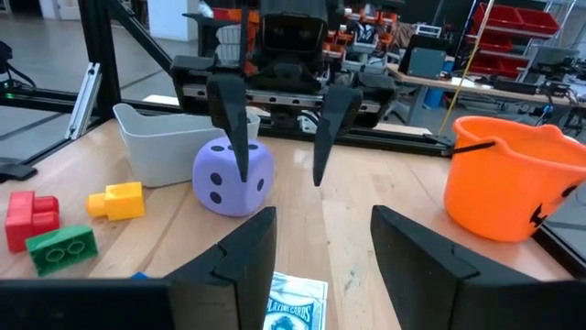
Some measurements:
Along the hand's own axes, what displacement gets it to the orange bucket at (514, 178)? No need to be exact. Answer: Right by 24 cm; down by 7 cm; forward by 21 cm.
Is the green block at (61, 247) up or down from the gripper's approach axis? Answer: Down.
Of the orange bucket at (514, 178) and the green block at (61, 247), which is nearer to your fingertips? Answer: The green block.
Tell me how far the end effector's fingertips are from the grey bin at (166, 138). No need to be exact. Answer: 32 cm.
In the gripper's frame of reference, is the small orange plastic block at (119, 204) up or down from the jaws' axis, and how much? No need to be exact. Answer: Down by 10 cm.
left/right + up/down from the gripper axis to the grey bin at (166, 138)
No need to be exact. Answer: Left by 18 cm; down by 4 cm.
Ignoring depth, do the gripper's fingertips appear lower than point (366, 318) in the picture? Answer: No.
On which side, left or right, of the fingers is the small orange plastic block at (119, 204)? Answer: Left.
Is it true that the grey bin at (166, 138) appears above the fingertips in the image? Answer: Yes.
